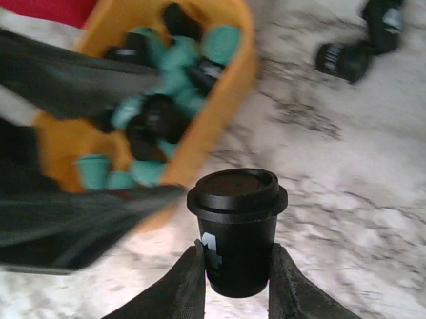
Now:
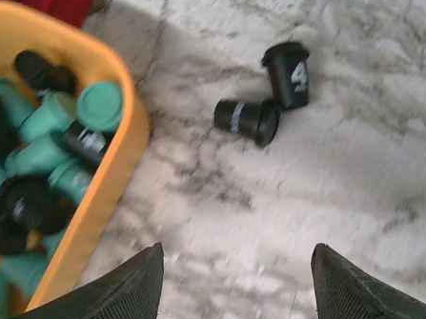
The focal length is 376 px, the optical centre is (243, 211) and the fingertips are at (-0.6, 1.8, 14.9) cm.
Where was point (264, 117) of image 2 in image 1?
[356, 56]
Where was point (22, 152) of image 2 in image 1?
[157, 80]
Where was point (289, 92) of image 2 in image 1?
[381, 37]
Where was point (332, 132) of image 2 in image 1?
[419, 74]
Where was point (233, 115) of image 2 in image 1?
[328, 53]
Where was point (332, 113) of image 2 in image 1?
[421, 58]
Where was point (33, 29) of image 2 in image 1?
out of view
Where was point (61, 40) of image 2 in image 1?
out of view
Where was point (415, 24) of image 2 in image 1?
out of view
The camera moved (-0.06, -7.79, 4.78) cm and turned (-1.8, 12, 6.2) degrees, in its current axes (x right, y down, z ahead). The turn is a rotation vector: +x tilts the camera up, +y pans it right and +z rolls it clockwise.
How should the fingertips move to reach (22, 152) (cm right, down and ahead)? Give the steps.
Match in image 1: (157, 80)
Lens distortion: small
Corrected for the turn = (157, 80) rotated by (1.8, -12, -6.2) degrees = (51, 71)
Disparity in y = 71 - 152 = -81 px
Pixels from centre = 71 - 211 = -140 px
Depth = (focal length * move down - pixels from centre * move ahead) / disparity = (376 * (-7.79) - (-140) * 4.78) / (-81) = (-2929.04 - (-669.2)) / (-81) = -2259.84 / (-81) = 27.9 cm
Right of the camera: about -16.6 cm
Down from the camera: about -4.4 cm
Offset = (right, down, depth) - fingertips = (-16.6, -4.4, 27.9) - (-0.6, 1.8, 14.9) = (-16.0, -6.2, 13.0) cm
Would closing now pinch that exact spot? no
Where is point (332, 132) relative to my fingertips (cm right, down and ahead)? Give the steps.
Match in image 1: (419, 74)
Lens distortion: small
Corrected for the turn = (419, 74) rotated by (1.8, -12, -6.2) degrees = (317, 57)
Disparity in y = 57 - 132 = -75 px
Pixels from centre = 57 - 211 = -154 px
Depth = (focal length * move down - pixels from centre * move ahead) / disparity = (376 * (-7.79) - (-154) * 4.78) / (-75) = (-2929.04 - (-736.12)) / (-75) = -2192.92 / (-75) = 29.2 cm
Right of the camera = (x - centre x) * depth / focal length = (332 - 243) * 29.2 / 376 = 6.9 cm
Down from the camera = (y - centre y) * depth / focal length = (132 - 211) * 29.2 / 376 = -6.1 cm
Offset = (right, down, depth) - fingertips = (6.9, -6.1, 29.2) - (-0.6, 1.8, 14.9) = (7.5, -7.9, 14.3) cm
Would closing now pinch that exact spot? no
